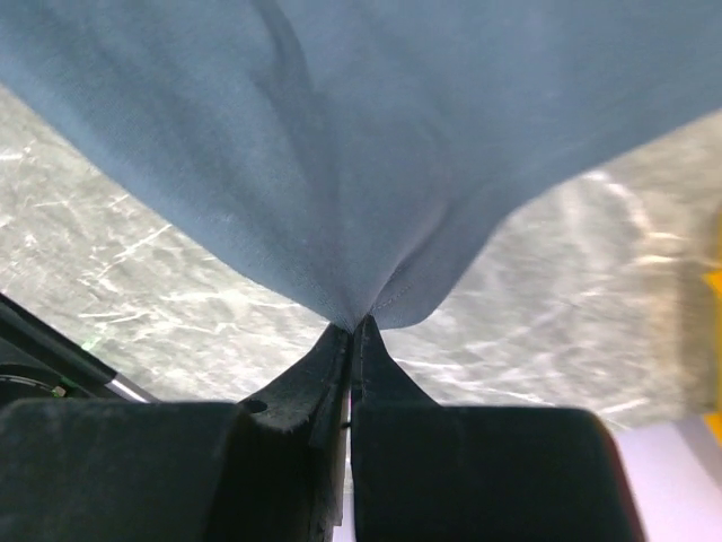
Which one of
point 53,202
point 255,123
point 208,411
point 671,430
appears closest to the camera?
point 208,411

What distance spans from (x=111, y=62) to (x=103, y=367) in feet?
0.667

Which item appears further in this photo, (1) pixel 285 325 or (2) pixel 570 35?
(1) pixel 285 325

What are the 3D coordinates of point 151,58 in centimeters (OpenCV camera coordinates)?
(-8.2, -7.9, 16.5)

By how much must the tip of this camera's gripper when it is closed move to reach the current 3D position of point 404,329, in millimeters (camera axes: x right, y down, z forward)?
(26, 17, 115)

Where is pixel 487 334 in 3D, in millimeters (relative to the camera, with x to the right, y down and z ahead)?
(71, 40, 268)

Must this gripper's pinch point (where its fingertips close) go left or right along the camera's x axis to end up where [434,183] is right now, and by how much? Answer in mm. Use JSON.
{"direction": "right", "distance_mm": 35}

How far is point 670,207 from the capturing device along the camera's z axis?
20.8cm

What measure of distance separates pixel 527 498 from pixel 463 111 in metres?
0.172

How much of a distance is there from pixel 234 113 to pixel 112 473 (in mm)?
171

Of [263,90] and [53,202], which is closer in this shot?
[263,90]

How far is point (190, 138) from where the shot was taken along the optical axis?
0.185 m

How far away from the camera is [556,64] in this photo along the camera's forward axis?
0.547 feet

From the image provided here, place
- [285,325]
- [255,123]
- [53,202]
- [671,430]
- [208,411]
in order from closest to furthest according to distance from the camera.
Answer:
[208,411] < [255,123] < [53,202] < [285,325] < [671,430]

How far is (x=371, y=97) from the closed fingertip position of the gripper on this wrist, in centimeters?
9.0

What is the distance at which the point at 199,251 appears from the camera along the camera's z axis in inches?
8.83

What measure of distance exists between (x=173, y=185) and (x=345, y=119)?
83 millimetres

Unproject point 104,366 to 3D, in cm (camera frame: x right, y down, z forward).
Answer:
(-17.4, 6.4, 28.8)

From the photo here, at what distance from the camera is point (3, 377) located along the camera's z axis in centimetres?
26.4

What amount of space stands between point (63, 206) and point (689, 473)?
1.476ft

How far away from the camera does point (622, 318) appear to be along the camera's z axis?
0.259 m

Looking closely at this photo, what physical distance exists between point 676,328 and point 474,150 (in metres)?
0.180

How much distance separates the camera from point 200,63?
0.545 ft

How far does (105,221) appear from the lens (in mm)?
212

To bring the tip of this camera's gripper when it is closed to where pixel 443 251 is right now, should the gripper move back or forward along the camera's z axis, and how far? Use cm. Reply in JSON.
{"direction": "forward", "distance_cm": 7.7}

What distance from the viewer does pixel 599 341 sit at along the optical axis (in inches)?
10.73

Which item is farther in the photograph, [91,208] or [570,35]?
[91,208]
